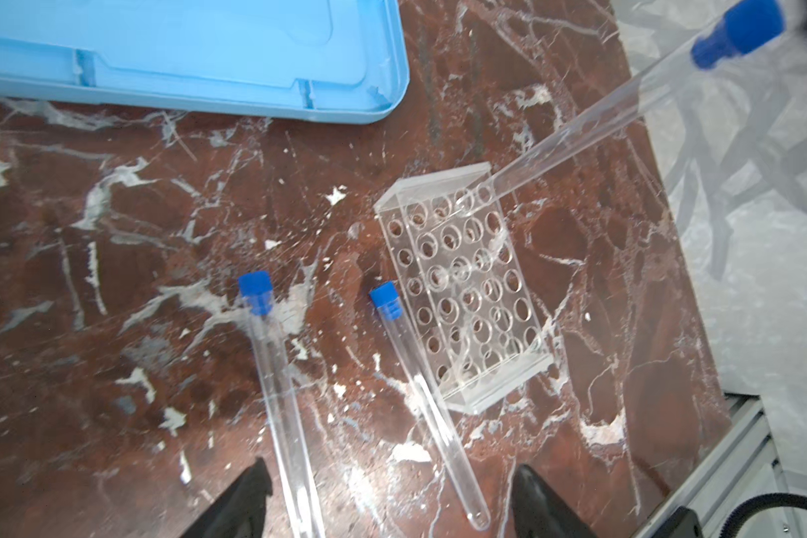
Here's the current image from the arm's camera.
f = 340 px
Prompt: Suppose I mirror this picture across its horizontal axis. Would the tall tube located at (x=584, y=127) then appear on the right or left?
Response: right

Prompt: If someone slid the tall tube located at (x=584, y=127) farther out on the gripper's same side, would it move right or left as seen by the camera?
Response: right

